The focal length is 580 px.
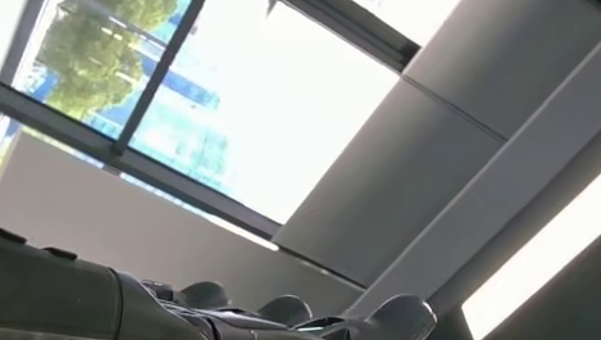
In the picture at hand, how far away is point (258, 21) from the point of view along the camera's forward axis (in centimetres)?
286.0

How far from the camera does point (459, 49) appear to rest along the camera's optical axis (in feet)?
9.137

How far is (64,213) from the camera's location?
319.4 cm

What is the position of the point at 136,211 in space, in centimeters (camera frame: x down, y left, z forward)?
(23.0, 92.6, 322.0)

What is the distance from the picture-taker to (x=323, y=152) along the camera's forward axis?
10.431ft

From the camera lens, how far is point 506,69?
2.796 m

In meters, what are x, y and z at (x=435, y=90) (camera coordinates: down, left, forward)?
(-0.401, -0.674, 2.893)

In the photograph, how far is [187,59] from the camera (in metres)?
2.975

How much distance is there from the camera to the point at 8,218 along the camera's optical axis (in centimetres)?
319.1

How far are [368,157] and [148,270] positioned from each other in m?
1.454

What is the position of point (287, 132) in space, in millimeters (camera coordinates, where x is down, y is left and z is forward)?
(-204, 73, 3144)

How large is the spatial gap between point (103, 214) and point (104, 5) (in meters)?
1.143

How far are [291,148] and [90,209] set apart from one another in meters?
1.178

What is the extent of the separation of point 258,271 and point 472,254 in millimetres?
1230

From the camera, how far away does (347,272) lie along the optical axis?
11.359 ft

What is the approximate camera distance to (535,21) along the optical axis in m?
2.660

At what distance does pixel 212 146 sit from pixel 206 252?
0.625 m

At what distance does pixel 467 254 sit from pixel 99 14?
234.1 centimetres
